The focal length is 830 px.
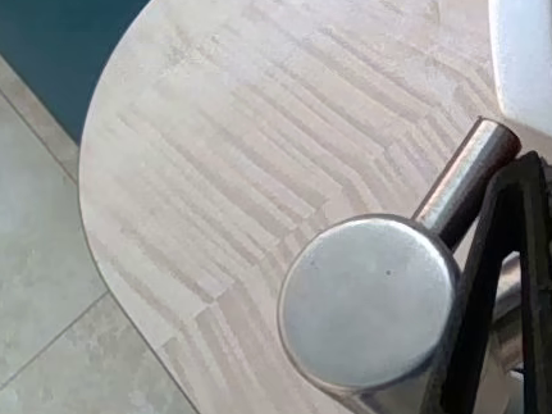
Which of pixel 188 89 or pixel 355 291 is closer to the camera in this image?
pixel 355 291

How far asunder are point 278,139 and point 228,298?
0.090m

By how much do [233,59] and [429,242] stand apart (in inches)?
15.33

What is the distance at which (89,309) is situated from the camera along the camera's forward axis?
1421 millimetres

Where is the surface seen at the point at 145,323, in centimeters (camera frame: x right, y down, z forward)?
(-6.3, 5.9, 44.1)

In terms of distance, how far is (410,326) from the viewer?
0.111 m

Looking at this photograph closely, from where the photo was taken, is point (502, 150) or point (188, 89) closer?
point (502, 150)

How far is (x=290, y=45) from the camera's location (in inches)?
18.87

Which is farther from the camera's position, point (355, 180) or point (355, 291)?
point (355, 180)

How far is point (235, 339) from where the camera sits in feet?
1.365

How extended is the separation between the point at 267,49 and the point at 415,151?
116mm

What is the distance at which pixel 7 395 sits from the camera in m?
1.415

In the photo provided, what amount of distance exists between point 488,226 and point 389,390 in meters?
0.026

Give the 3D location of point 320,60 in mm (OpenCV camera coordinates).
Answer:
(26, -81, 467)

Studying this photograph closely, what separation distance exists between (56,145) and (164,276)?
1.200 metres

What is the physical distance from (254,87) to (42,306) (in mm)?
1069

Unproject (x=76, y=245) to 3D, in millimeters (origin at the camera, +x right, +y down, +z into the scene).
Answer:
(-320, 65, 1482)

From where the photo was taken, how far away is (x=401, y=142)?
16.79 inches

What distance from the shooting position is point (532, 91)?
0.139 meters

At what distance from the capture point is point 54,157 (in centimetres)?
158.6

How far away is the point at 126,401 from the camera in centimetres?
132.5
